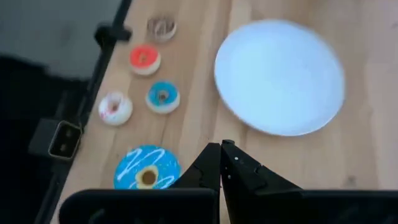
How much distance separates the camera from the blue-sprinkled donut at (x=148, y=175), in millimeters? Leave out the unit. 238
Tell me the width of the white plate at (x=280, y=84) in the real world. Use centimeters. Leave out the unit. 18.9
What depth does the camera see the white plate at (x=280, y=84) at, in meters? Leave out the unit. 0.303
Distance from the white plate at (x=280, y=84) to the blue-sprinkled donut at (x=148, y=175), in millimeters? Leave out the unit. 225
